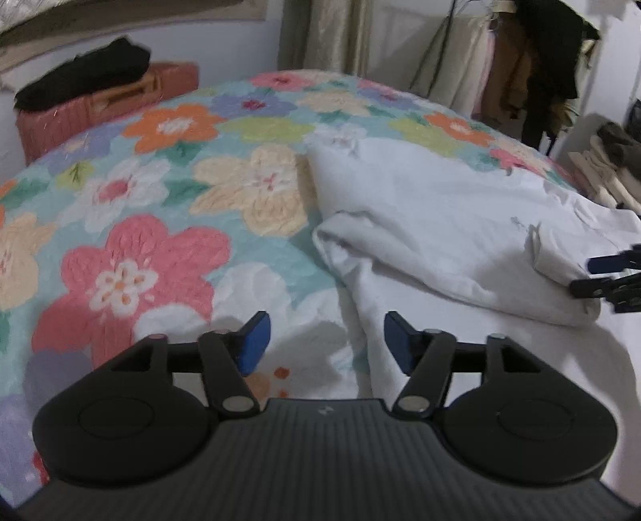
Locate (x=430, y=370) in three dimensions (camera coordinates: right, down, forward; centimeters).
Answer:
(3.0, 3.3, 7.5)

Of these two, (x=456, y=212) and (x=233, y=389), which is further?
(x=456, y=212)

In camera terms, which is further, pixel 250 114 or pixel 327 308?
pixel 250 114

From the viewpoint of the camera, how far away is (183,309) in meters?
0.19

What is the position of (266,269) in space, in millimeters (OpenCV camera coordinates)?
(-43, 12, 223)

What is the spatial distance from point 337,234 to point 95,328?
0.668 feet

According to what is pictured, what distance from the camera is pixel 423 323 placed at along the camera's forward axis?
0.678ft

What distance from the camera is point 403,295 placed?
22.3 centimetres

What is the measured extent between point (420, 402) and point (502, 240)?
0.30 metres

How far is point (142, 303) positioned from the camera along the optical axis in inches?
7.14

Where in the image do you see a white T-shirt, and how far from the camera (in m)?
(441, 225), 0.294 m

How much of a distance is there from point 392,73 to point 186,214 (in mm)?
1339

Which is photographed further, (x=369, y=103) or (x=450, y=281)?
(x=369, y=103)

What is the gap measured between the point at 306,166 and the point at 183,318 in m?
0.23

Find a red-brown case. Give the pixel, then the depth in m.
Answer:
[108, 104], 0.425 m

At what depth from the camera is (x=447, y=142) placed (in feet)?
1.68

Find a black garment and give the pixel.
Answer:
[84,76]

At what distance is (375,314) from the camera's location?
20.4 cm

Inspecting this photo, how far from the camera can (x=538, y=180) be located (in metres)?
0.42

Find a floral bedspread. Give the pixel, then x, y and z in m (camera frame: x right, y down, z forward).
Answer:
(160, 192), at (-0.163, -0.060, 0.265)

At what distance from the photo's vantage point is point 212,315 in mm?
188
